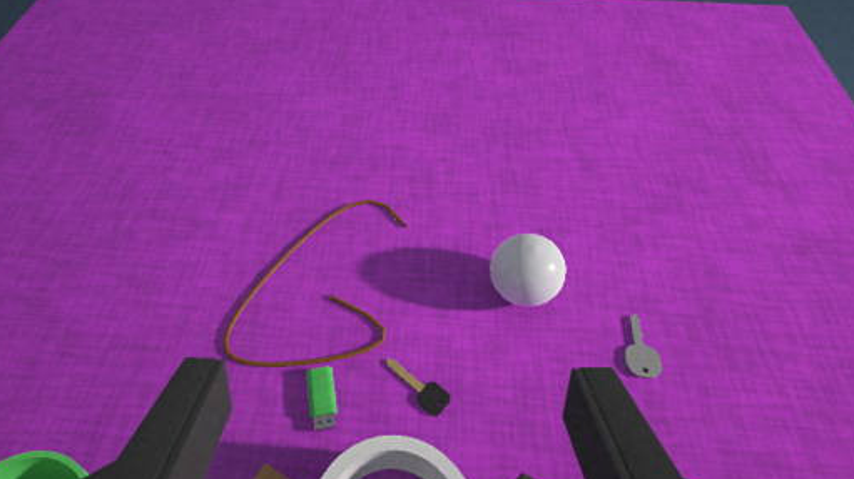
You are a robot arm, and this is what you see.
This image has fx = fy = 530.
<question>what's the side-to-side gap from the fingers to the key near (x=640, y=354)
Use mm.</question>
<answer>178mm right</answer>
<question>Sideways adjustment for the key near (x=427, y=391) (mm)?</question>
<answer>21mm right</answer>
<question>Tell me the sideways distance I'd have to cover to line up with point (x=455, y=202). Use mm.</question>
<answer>51mm right</answer>
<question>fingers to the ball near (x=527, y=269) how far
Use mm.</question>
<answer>About 270mm</answer>
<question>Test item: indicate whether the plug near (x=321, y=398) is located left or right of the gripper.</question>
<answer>Left</answer>
